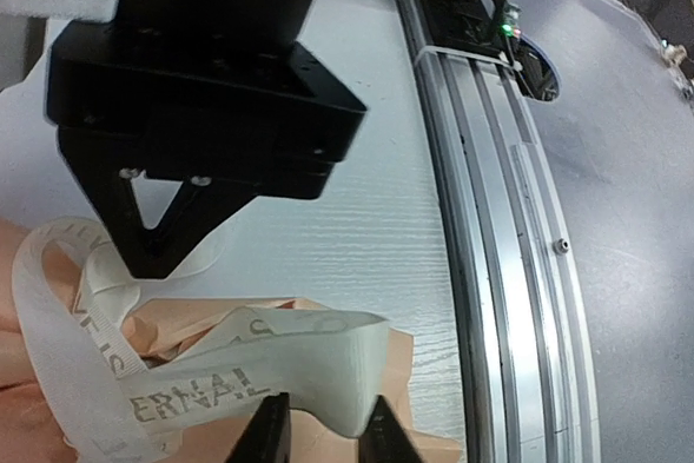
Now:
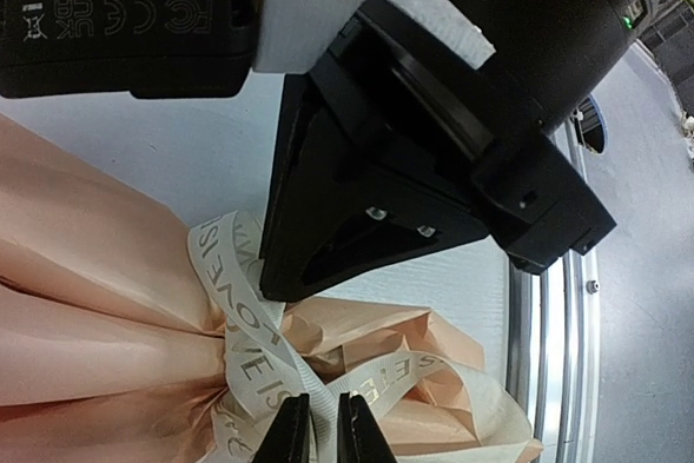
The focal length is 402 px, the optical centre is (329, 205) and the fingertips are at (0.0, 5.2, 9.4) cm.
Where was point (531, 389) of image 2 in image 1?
[492, 372]
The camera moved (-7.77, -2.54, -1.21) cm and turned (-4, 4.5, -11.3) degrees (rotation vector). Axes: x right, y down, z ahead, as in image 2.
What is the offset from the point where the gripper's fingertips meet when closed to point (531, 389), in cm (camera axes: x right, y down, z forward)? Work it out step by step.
In image 1: (492, 372)
Lens distortion: too large to triangulate
Estimated depth: about 22.5 cm
Right of the camera: about 13.5 cm
Down from the camera: about 12.2 cm
Offset = (right, down, depth) - fingertips = (13.5, 12.2, 22.5) - (0.0, 5.2, 9.4) = (13.5, 7.0, 13.1) cm
Between the fingers? no
